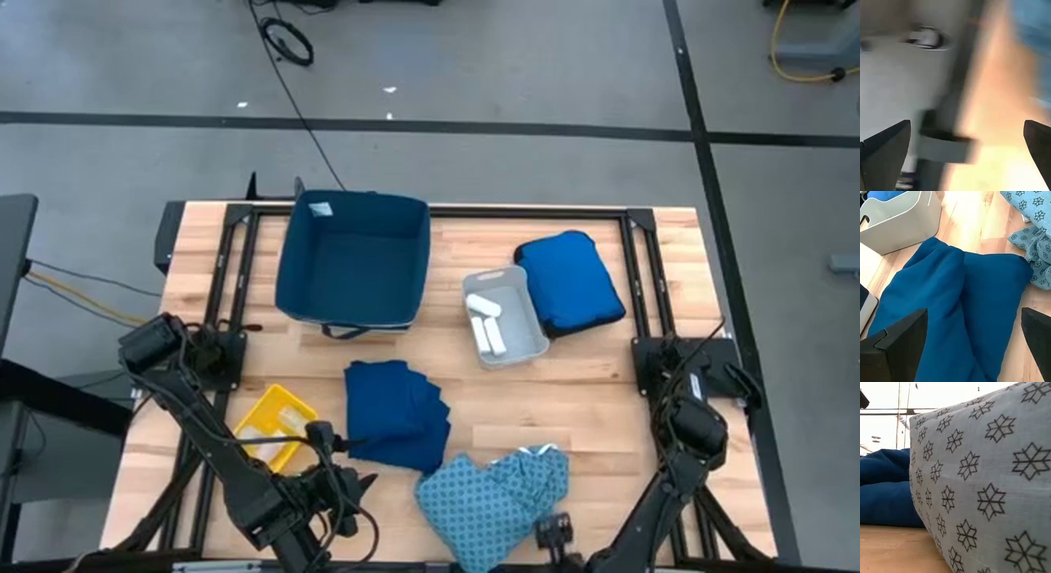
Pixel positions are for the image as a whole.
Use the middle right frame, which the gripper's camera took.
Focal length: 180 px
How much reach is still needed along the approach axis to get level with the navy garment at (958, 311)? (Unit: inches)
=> The navy garment at (958, 311): 2.5 inches.
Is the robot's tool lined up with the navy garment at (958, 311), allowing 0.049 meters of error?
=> Yes
